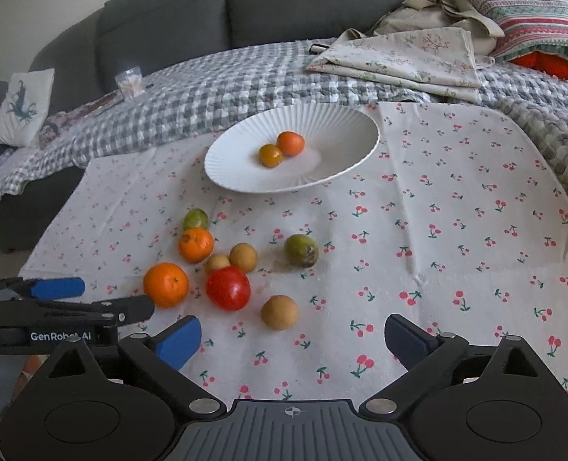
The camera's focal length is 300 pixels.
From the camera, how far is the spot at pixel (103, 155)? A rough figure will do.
Somewhere near 55 cm.

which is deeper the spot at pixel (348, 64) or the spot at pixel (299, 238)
The spot at pixel (348, 64), I'd say.

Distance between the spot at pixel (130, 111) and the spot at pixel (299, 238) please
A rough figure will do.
Best guess: 51 cm.

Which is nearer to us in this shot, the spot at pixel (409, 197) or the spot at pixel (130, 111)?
Looks like the spot at pixel (409, 197).

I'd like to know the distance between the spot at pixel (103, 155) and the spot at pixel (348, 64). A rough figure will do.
52 cm or so.

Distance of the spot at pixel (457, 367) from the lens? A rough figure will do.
Approximately 7 cm.

